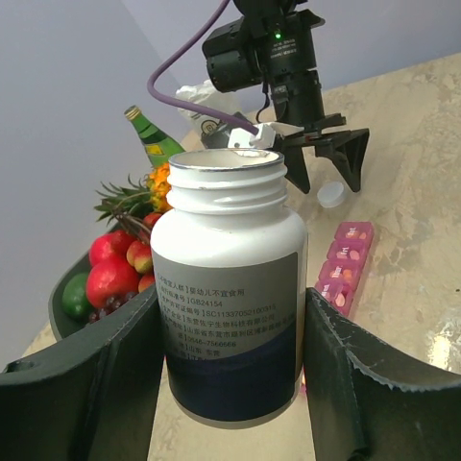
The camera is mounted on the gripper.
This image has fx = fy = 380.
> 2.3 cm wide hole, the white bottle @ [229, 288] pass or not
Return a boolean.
false
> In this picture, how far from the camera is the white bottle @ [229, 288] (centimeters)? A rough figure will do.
10 cm
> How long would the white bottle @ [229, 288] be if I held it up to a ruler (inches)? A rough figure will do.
3 in
